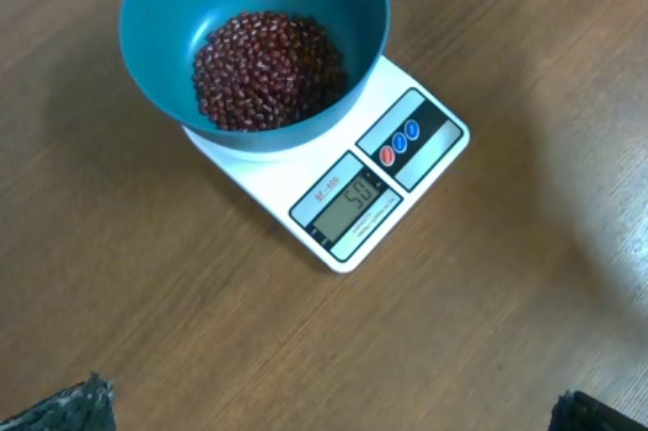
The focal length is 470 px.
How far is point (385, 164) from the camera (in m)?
0.35
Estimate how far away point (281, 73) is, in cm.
34.4
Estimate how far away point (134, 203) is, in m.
0.37
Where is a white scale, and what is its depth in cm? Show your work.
Pixel: (340, 186)
Endpoints: (263, 206), (392, 64)
Span in the image = sqrt((392 - 263)^2 + (206 - 64)^2) = 192 px
Actual span: about 15.2 cm
Distance = focal length * actual span / span in the image = 470 * 15.2 / 192 = 37.2 cm
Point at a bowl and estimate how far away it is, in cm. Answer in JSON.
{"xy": [172, 13], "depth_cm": 33.1}
